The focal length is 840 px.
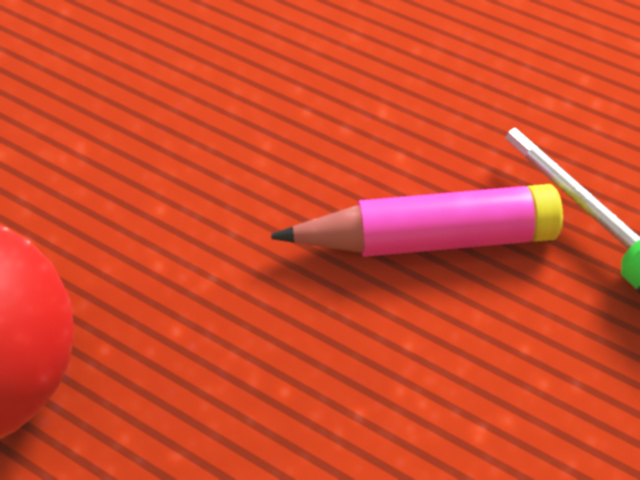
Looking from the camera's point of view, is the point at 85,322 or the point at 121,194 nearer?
the point at 85,322

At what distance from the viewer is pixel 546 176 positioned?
278 mm

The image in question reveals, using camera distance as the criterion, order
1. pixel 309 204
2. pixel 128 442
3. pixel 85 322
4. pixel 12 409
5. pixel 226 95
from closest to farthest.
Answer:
pixel 12 409, pixel 128 442, pixel 85 322, pixel 309 204, pixel 226 95

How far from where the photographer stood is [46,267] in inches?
8.93

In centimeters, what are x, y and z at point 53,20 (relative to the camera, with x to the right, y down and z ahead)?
(-10.5, -8.7, 33.2)

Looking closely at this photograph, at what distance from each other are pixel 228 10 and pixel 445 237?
0.14 m

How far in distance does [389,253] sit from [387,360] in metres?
0.04

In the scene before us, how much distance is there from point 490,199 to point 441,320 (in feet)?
0.13

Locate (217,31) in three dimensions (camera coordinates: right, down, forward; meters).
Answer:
(-0.040, -0.081, 0.328)

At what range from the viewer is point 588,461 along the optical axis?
23.7 centimetres

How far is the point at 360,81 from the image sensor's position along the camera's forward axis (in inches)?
12.35

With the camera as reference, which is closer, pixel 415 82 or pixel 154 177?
pixel 154 177

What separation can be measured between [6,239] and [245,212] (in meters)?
0.09

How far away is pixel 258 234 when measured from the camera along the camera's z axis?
0.913 ft

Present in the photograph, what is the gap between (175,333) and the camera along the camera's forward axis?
0.851ft

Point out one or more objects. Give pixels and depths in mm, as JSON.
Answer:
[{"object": "marker", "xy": [436, 222], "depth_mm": 260}]

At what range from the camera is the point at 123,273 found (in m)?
0.27

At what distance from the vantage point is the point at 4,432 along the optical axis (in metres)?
0.22
